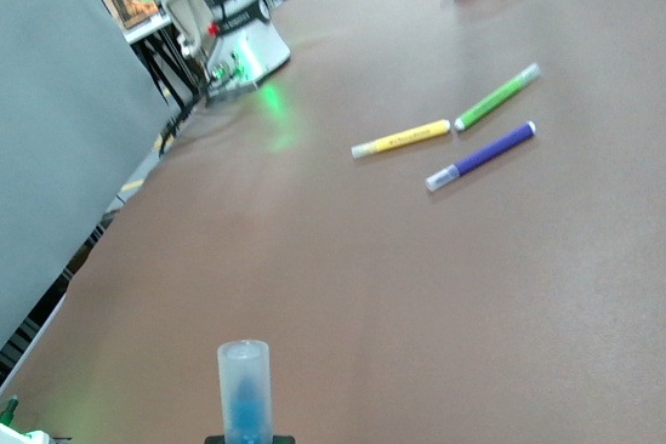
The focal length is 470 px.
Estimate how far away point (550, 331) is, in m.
0.357
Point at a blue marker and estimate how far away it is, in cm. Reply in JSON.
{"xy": [244, 360], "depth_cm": 14.1}
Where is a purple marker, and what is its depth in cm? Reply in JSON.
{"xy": [527, 130], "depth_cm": 51.9}
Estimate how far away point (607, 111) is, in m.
0.497
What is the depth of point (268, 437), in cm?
15.0
